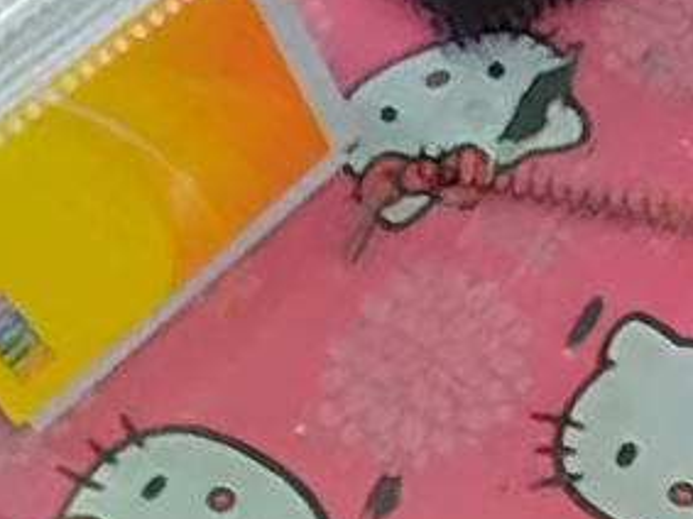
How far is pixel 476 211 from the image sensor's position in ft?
1.593

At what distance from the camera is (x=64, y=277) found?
0.455 m

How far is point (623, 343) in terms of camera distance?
44.6 cm

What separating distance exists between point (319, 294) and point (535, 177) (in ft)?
0.257

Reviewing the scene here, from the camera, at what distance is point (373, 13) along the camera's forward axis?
1.792ft

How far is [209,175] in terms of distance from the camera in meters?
0.475

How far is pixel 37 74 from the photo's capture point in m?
0.449

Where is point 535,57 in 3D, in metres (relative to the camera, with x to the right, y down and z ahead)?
(0.065, -0.070, 0.521)

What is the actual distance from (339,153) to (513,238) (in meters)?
0.067

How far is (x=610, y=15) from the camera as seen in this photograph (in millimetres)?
526

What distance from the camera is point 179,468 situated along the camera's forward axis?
0.447 m

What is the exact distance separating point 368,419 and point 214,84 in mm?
112

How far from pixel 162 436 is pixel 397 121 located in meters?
0.135

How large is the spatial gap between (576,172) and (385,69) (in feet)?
0.280

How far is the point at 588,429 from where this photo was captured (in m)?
0.433

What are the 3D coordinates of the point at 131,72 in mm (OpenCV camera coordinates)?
(-61, -54, 449)

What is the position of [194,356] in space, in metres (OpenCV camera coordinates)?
(-0.045, 0.029, 0.469)
